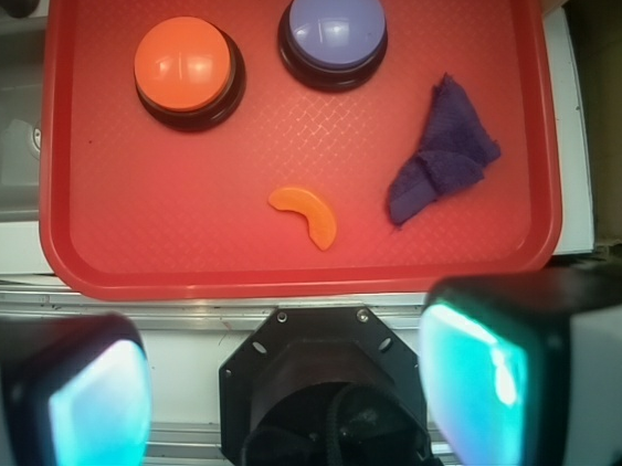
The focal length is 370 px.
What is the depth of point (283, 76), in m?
0.29
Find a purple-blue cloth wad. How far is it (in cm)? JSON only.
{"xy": [441, 155], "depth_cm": 26.9}
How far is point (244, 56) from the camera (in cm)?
29.1
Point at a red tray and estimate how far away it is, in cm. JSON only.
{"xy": [96, 235], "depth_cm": 28.3}
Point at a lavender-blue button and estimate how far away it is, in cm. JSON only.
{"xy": [334, 29], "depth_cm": 25.8}
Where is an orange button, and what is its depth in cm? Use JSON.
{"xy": [187, 69], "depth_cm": 25.3}
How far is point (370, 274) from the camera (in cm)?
28.1
